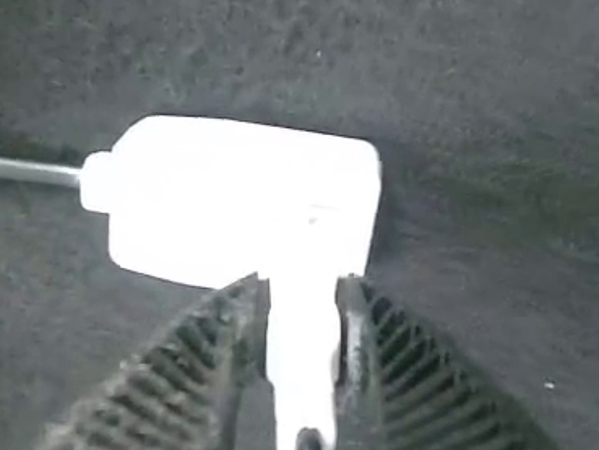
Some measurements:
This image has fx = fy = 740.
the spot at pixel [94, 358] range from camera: 17 centimetres
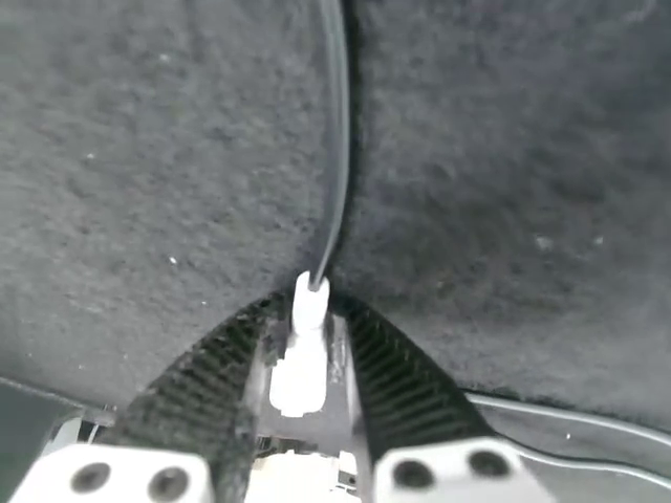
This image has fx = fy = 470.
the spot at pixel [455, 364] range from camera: 13 centimetres
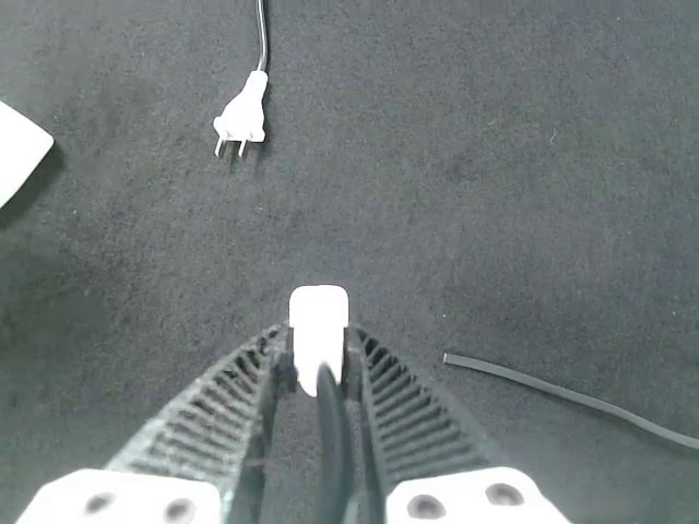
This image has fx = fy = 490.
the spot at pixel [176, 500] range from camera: 7 centimetres
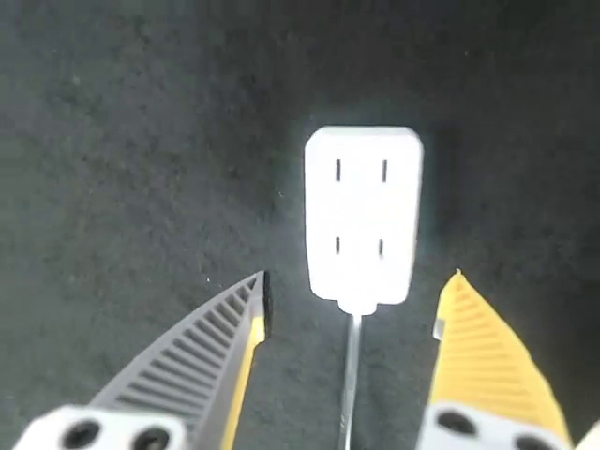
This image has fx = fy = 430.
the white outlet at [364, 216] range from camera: 11 centimetres
